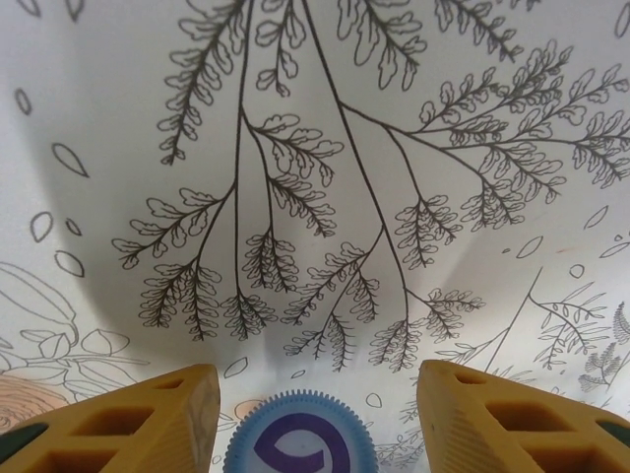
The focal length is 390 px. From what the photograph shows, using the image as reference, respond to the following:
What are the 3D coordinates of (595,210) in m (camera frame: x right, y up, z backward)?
(0.061, 0.006, -0.083)

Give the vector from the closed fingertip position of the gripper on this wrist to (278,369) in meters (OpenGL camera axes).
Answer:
(-0.011, 0.000, -0.009)

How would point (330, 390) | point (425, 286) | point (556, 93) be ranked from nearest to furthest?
point (556, 93), point (425, 286), point (330, 390)

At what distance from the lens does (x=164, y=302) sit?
3.09 inches

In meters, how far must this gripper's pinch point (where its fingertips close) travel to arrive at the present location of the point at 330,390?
0.024

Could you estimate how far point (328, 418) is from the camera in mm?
82

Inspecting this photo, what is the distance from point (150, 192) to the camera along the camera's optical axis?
6.2 centimetres

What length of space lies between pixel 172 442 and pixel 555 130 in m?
0.086

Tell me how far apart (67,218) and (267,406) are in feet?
0.176

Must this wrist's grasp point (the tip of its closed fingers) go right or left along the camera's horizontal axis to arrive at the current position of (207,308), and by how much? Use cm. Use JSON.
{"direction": "left", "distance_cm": 2.4}

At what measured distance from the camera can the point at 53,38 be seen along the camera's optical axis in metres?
0.046

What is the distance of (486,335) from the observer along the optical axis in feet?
0.361

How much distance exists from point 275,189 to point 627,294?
10.8cm

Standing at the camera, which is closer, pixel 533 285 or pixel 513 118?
pixel 513 118

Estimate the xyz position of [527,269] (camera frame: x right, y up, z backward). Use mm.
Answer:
(52, -8, -93)

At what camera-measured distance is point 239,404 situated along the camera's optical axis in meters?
0.111

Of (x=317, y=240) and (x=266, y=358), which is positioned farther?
(x=266, y=358)

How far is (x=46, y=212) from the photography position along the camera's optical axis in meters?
0.061

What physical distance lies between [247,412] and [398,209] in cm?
8.0

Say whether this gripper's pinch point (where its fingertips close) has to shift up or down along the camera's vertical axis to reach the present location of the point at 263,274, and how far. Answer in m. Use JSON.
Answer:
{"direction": "up", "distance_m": 0.027}

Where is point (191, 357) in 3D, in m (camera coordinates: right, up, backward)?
(-0.029, -0.029, -0.092)

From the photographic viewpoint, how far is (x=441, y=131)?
6.4 centimetres

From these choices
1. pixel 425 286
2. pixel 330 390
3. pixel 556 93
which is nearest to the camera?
pixel 556 93

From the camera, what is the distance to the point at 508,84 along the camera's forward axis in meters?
0.060

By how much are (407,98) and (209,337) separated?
0.065m

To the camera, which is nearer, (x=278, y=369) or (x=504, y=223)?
(x=504, y=223)
